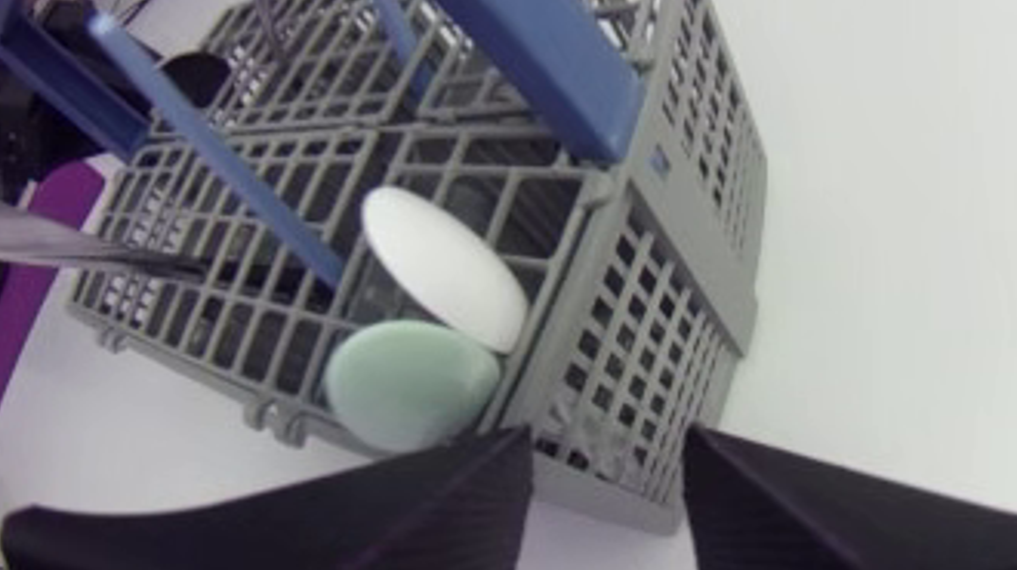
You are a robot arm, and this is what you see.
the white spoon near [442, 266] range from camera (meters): 0.111
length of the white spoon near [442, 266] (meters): 0.035
